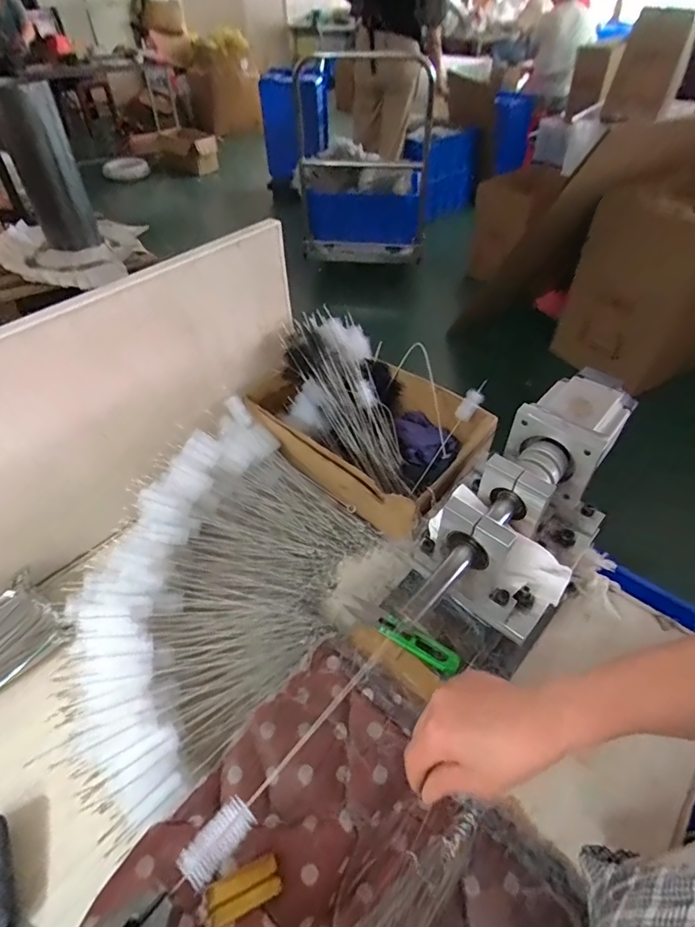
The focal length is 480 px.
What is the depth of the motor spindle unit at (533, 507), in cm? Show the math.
Edges: (598, 372), (465, 612)
Actual span ~ 27.4 cm
Span in the image = sqrt((598 - 465)**2 + (612 - 372)**2) = 274 px
Distance = focal length * actual span / span in the image = 480 * 27.4 / 274 = 48.0 cm
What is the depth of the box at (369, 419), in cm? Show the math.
Edges: (286, 341), (471, 464)
Actual span ~ 28.6 cm
Span in the image = sqrt((471 - 286)**2 + (464 - 341)**2) = 222 px
Distance = focal length * actual span / span in the image = 480 * 28.6 / 222 = 61.8 cm
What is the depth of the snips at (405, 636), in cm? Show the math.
Edges: (361, 603), (461, 668)
Actual span ~ 11.3 cm
Span in the image = sqrt((461 - 361)**2 + (668 - 603)**2) = 119 px
Distance = focal length * actual span / span in the image = 480 * 11.3 / 119 = 45.6 cm
